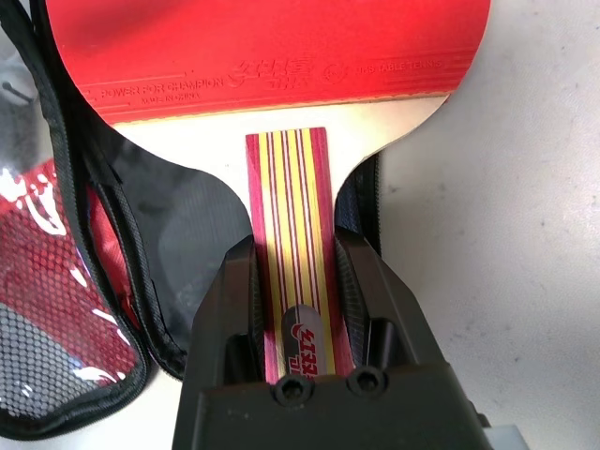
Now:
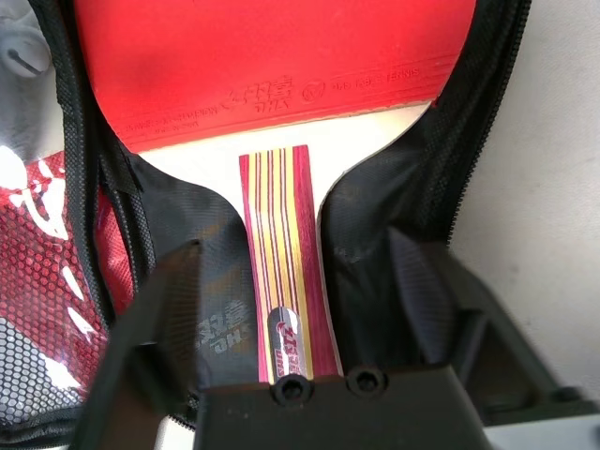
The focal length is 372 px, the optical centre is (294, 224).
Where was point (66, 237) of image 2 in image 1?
[64, 231]
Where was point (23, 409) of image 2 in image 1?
[48, 401]
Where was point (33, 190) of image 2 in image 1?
[32, 194]
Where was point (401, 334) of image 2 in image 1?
hidden
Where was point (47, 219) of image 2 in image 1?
[47, 218]
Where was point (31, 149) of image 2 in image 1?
[25, 159]
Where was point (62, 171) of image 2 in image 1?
[54, 175]
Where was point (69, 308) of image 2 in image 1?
[75, 295]
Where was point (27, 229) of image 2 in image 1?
[31, 229]
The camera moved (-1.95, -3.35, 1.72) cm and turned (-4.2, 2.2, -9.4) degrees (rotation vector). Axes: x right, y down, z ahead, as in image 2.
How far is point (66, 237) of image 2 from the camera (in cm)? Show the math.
Same point in image 1: (64, 231)
Lens distortion: small
Without the rotation = (64, 231) rotated by (4.2, -2.2, 9.4) degrees = (47, 164)
Disparity in y = 164 - 237 = -73 px
Pixels from centre = 164 - 224 = -60 px
Depth = (focal length · move down - pixels from centre · move ahead) / disparity = (372 · (-3.35) - (-60) · 1.72) / (-73) = (-1246.2 - (-103.2)) / (-73) = -1143 / (-73) = 15.7 cm
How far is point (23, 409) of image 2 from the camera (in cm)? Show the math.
Same point in image 1: (48, 401)
Lens distortion: small
Without the rotation = (48, 401) rotated by (4.2, -2.2, 9.4) degrees = (11, 330)
Disparity in y = 330 - 409 = -79 px
Pixels from centre = 330 - 224 = 106 px
Depth = (focal length · move down - pixels from centre · move ahead) / disparity = (372 · (-3.35) - 106 · 1.72) / (-79) = (-1246.2 - 182.32) / (-79) = -1428.52 / (-79) = 18.1 cm
